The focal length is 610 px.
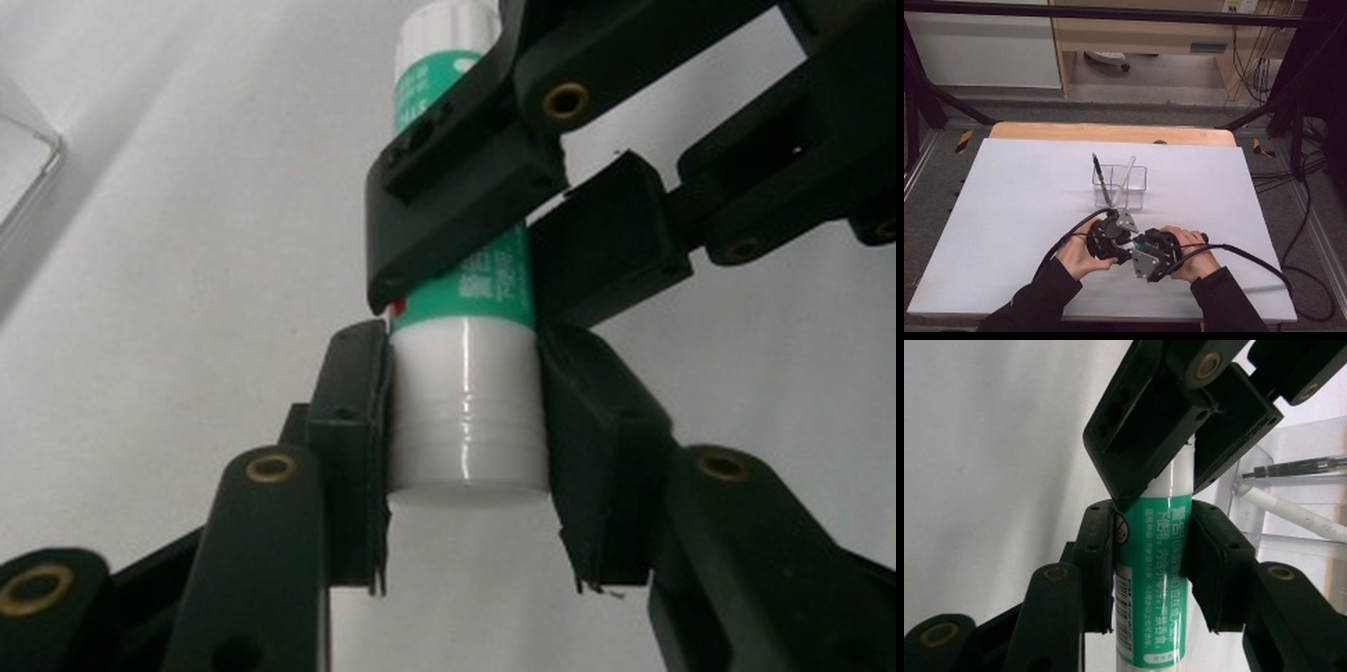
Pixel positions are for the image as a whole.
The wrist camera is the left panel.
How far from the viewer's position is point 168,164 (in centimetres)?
18.1

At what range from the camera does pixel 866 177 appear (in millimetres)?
89

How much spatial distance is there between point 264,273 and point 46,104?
94mm

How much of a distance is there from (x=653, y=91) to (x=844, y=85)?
0.400 ft

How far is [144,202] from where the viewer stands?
0.580 ft

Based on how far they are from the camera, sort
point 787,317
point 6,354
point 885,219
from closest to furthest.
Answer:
point 885,219 → point 6,354 → point 787,317

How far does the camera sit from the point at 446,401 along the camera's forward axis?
79mm

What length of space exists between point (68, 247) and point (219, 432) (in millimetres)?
73

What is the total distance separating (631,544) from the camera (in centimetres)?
7.5

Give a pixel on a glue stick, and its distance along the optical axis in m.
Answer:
[466, 421], 0.078 m

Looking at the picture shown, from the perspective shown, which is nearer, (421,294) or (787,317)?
(421,294)

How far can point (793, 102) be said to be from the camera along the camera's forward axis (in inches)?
3.80

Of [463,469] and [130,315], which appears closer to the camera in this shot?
[463,469]

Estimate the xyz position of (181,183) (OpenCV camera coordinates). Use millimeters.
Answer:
(-82, -47, 180)

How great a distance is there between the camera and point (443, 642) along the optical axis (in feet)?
0.489

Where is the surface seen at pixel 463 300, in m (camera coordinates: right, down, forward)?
(0.002, -0.005, 0.083)

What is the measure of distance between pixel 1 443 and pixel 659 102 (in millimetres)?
221

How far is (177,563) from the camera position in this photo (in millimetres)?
66
